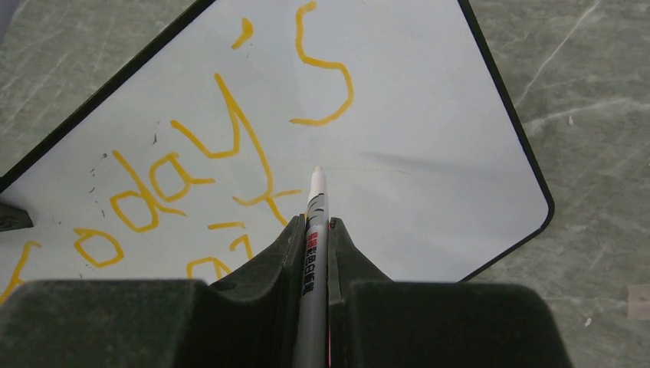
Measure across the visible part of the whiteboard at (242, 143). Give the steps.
True span ~ 31.6 cm
Edge pixels: (35, 149), (522, 135)
Span in pixels = sqrt((522 - 35)**2 + (149 - 135)**2) = 487 px
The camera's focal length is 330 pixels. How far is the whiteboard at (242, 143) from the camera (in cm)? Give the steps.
Distance = focal length * true span / span in pixels = 330 * 31.6 / 487 = 21.4 cm
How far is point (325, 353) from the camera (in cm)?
7.9
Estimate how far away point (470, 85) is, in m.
0.216
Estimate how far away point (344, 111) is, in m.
0.210
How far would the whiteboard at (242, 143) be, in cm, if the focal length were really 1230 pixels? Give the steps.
Distance = focal length * true span / span in pixels = 1230 * 31.6 / 487 = 79.8 cm
